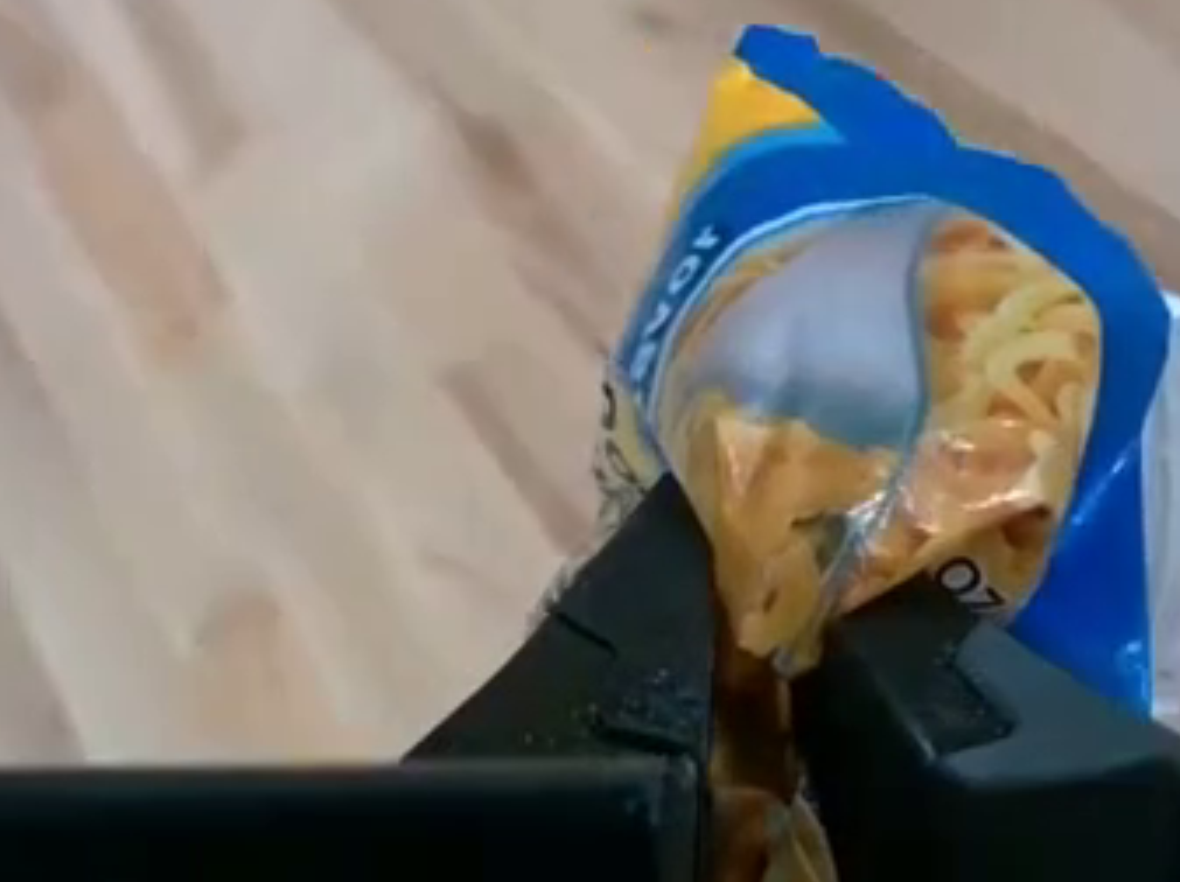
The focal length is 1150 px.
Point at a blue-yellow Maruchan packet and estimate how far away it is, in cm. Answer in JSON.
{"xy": [887, 358], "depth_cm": 9.0}
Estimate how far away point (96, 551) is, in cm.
40.0
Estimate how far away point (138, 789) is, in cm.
3.6
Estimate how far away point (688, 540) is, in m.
0.09
